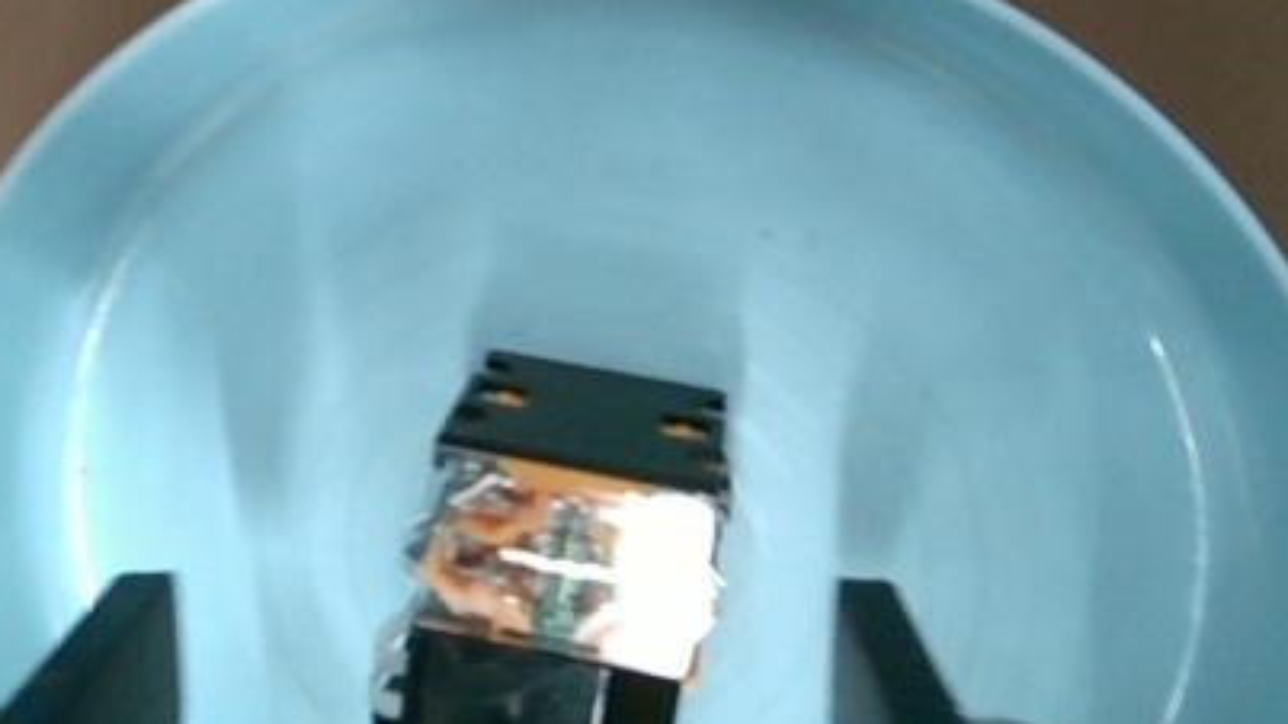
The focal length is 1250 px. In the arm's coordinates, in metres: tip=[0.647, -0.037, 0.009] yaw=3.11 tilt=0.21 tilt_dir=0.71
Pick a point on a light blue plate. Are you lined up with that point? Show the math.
Light blue plate: at (639, 145)
Going straight down, the gripper lands at: (505, 659)
Gap right in the picture ≈ 0.018 m
Gap up in the picture ≈ 0.069 m
Picture right, in the arm's axes = (cos(yaw), sin(yaw)) = (cos(3.11), sin(3.11)) = (-1.000, 0.032)
Picture up, in the arm's axes = (-sin(yaw), cos(yaw)) = (-0.032, -1.000)
Move = gap right × picture right + gap up × picture up = 0.018 × (-1.000, 0.032) + 0.069 × (-0.032, -1.000) = (-0.020, -0.068) m
Goal = tip + move = (0.647, -0.037) + (-0.020, -0.068) = (0.627, -0.105) m
Distance to move = √((-0.020)² + (-0.068)²) = 0.071 m
Lined up (within 0.02 m)? 0.071 ≥ 0.02, so no
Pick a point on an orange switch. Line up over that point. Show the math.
Orange switch: at (559, 578)
Going straight down, the gripper lands at: (505, 659)
Gap right in the picture ≈ 0.011 m
Gap up in the picture ≈ 0.023 m
Picture right, in the arm's axes = (cos(yaw), sin(yaw)) = (cos(3.11), sin(3.11)) = (-1.000, 0.032)
Picture up, in the arm's axes = (-sin(yaw), cos(yaw)) = (-0.032, -1.000)
Move = gap right × picture right + gap up × picture up = 0.011 × (-1.000, 0.032) + 0.023 × (-0.032, -1.000) = (-0.012, -0.023) m
Goal = tip + move = (0.647, -0.037) + (-0.012, -0.023) = (0.635, -0.060) m
Distance to move = √((-0.012)² + (-0.023)²) = 0.026 m
Lined up before the move (within 0.02 m)? 0.026 ≥ 0.02, so no
